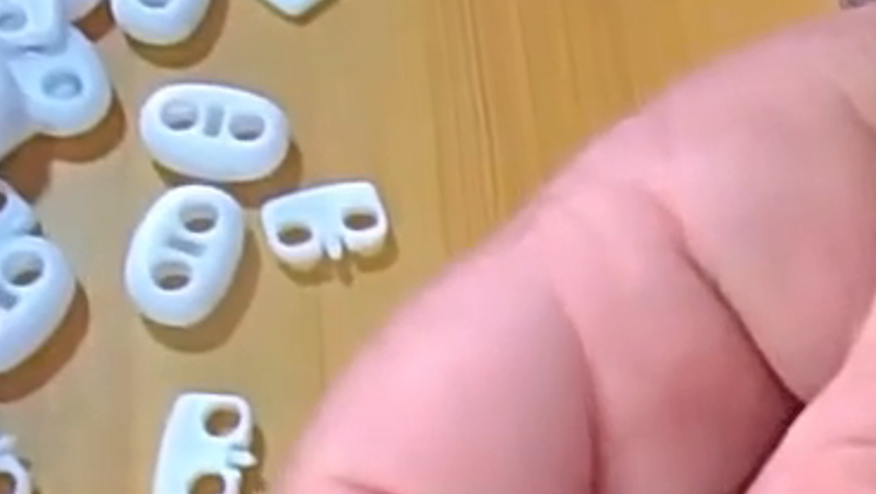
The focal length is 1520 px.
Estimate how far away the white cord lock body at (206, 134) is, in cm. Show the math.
Endpoints: (138, 120), (291, 147)
True size ~ 2.4 cm
Size in the image = sqrt((291 - 138)**2 + (147 - 120)**2) = 155 px
Distance from the camera = focal length * true size / size in the image = 1520 * 2.4 / 155 = 23.5 cm
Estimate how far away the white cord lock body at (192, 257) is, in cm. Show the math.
Endpoints: (185, 185), (185, 330)
True size ~ 2.1 cm
Size in the image = 330 - 185 = 145 px
Distance from the camera = focal length * true size / size in the image = 1520 * 2.1 / 145 = 22.0 cm
